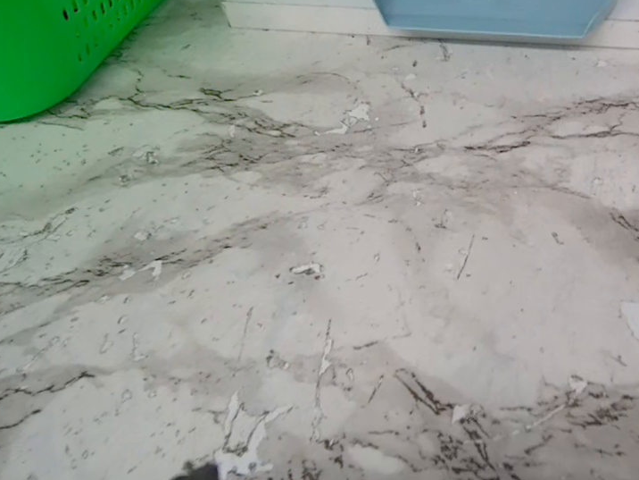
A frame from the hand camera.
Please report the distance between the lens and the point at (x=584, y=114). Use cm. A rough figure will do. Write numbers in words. twenty-six centimetres
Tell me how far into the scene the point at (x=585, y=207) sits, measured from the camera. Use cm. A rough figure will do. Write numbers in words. twenty-three centimetres
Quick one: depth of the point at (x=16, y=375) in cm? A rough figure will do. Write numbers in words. twenty-five centimetres
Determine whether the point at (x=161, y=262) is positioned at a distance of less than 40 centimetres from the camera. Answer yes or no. yes
